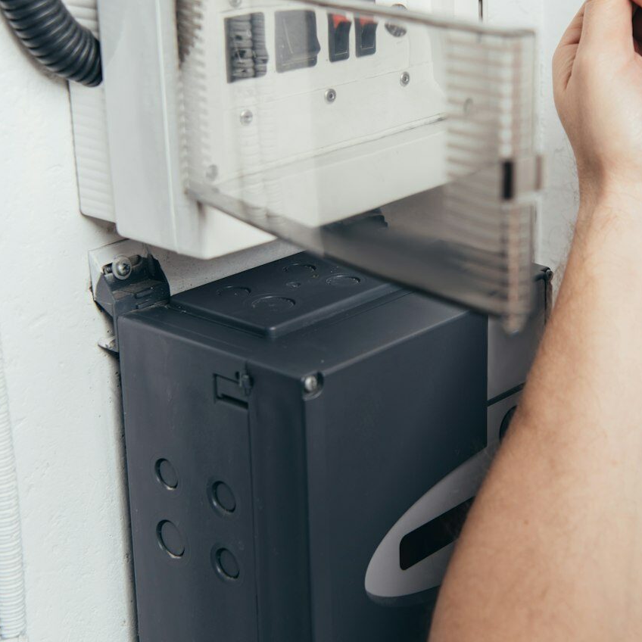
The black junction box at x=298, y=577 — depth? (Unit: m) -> 0.960 metres
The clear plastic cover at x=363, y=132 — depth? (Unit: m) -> 0.915 metres
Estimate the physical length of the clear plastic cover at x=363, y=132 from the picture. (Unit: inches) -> 8.1 inches
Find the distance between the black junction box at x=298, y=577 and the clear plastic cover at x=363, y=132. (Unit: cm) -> 24.6 centimetres
